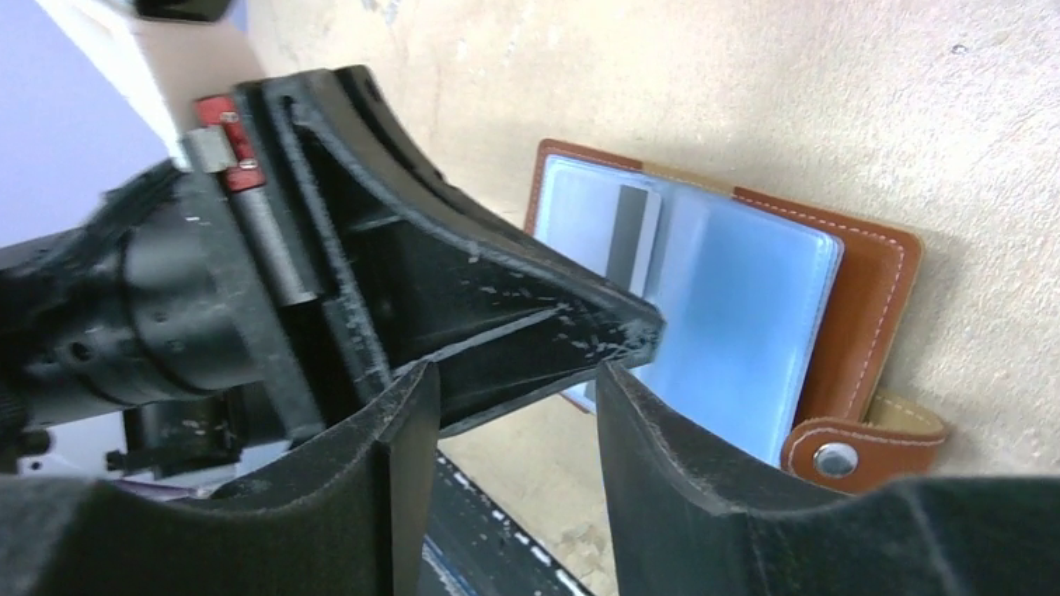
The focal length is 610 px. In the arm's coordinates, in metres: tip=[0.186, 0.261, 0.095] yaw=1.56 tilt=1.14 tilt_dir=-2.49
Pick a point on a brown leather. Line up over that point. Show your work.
Brown leather: pixel (855, 415)
Going straight down, the gripper lands at: (704, 344)
Offset right in the picture ≈ 0.049 m
Offset up in the picture ≈ -0.012 m
Picture right, in the arm's axes = (cos(yaw), sin(yaw)) = (cos(1.56), sin(1.56)) = (0.011, 1.000)
Picture up, in the arm's axes = (-sin(yaw), cos(yaw)) = (-1.000, 0.011)
Move = offset right * picture right + offset up * picture up = 0.049 * (0.011, 1.000) + (-0.012) * (-1.000, 0.011) = (0.013, 0.049) m
New position = tip + move = (0.186, 0.261) + (0.013, 0.049) = (0.199, 0.310) m
Length of the move = sqrt(0.013^2 + 0.049^2) = 0.051 m
Lined up to begin with (within 0.02 m)? 0.051 >= 0.02, so no
